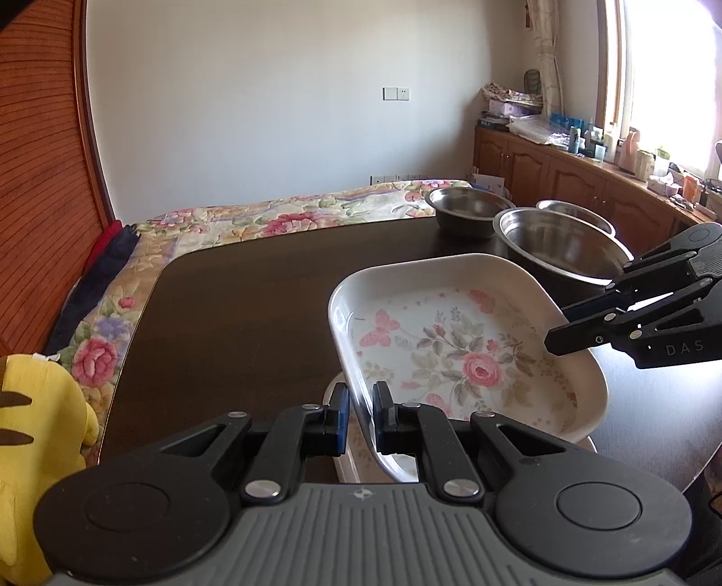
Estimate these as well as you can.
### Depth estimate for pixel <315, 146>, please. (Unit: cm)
~190.4 cm.

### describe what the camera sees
A black gripper holds a white floral dish tilted over a dark table, with metal bowls to the right and a second gripper reaching in from the right edge.

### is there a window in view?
Yes, at the upper right.

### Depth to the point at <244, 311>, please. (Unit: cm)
~32.1 cm.

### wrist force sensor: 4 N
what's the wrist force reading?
4 N

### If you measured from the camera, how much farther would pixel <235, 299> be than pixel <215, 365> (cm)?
~7.3 cm.

